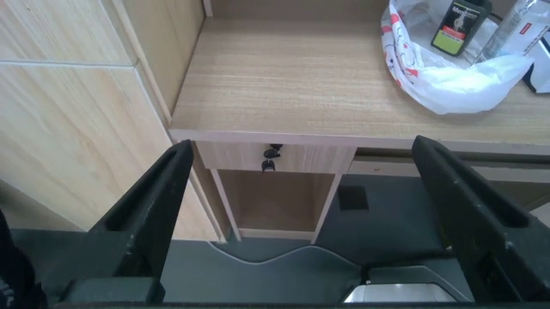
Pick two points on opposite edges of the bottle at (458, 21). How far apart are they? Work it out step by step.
Actual span ≈ 6.3 cm
Opposite edges: (446, 14), (476, 32)
Span in the image = √((476 − 446)² + (32 − 14)²) = 35 px
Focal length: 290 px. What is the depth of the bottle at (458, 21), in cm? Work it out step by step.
Distance = focal length × actual span / span in the image = 290 × 6.3 / 35 = 52.2 cm
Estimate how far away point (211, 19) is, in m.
0.623
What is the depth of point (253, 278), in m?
1.011
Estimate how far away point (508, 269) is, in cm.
7.4
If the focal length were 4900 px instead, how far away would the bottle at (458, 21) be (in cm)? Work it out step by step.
Distance = focal length × actual span / span in the image = 4900 × 6.3 / 35 = 882.0 cm
